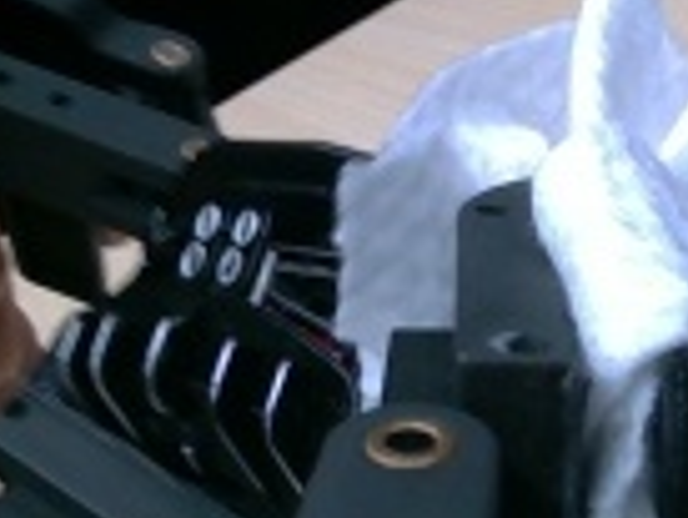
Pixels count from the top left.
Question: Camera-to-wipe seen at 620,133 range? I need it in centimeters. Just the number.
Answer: 9.4

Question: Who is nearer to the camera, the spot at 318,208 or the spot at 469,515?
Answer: spot at 469,515

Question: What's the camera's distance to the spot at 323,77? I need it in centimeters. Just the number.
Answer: 55.6

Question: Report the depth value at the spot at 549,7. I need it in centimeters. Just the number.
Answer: 52.5

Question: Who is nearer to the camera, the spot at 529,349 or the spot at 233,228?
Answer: spot at 529,349

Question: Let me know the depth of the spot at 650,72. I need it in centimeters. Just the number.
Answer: 10.5

